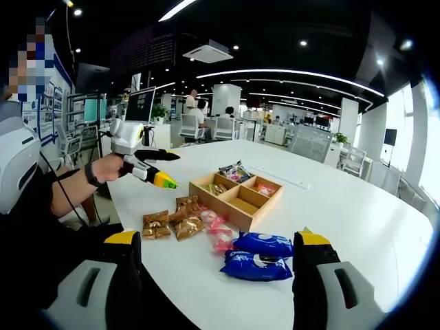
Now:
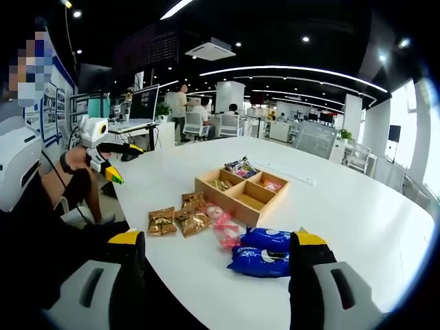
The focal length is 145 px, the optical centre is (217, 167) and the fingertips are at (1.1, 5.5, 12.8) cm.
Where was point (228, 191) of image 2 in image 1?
[222, 195]
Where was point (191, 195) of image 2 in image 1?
[185, 199]
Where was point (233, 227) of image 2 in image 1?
[226, 231]
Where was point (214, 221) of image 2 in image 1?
[208, 225]
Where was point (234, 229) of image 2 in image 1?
[227, 233]
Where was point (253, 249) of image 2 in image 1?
[245, 254]
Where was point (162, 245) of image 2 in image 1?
[156, 248]
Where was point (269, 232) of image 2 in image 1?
[261, 237]
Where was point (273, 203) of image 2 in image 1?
[267, 207]
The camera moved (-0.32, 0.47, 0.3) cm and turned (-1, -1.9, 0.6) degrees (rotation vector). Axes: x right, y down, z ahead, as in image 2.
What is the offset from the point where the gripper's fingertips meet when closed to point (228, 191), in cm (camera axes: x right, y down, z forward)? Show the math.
Same point in image 1: (222, 195)
Lens distortion: small
Without the rotation = (222, 195) rotated by (1, 1.9, -0.6) degrees = (227, 192)
Parallax in x = 227 - 228 = -1 px, too small to triangulate
Depth: about 34.9 cm
Right of the camera: about 2.8 cm
Down from the camera: about 5.8 cm
From the fingertips = (right, down, depth) - fingertips = (2.8, 5.8, 34.9) - (1.1, 5.5, 12.8) = (1.7, 0.3, 22.1) cm
If I closed now, would that point be between the fingertips? no
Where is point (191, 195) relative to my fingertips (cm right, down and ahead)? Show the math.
Same point in image 1: (185, 199)
Lens distortion: small
Without the rotation = (185, 199) rotated by (1, 1.9, -0.6) degrees = (190, 196)
Parallax in x = 190 - 191 = -1 px, too small to triangulate
Depth: about 36.4 cm
Right of the camera: about -6.6 cm
Down from the camera: about 7.2 cm
From the fingertips = (right, down, depth) - fingertips = (-6.6, 7.2, 36.4) - (1.1, 5.5, 12.8) = (-7.7, 1.7, 23.6) cm
If I closed now, would that point be between the fingertips? no
